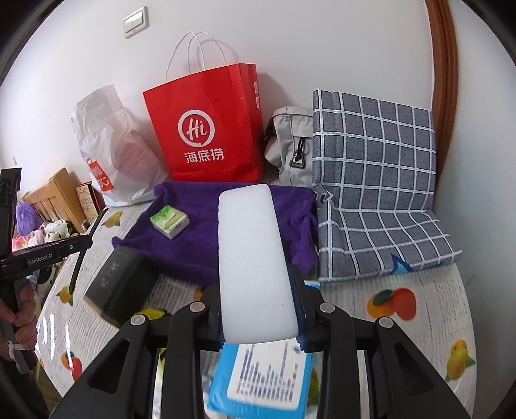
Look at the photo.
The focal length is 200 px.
Operator: Approaching the green tissue pack to sweep it apart from the white sponge block at pixel 252,258: come at it from the right or left, in camera terms?
Robot: right
Operator: To drag the dark box at pixel 119,284 toward the middle of the image, which side of it do you hold, left or right?
Robot: right
Operator: To keep a tool well away from the green tissue pack, on which side of the white sponge block at pixel 252,258 should it wait, right or left in the image?
Robot: right
Operator: Judging sizes from this photo as if everything were the same distance away, would you overestimate or underestimate the size of the green tissue pack relative to the white sponge block at pixel 252,258?
Robot: underestimate
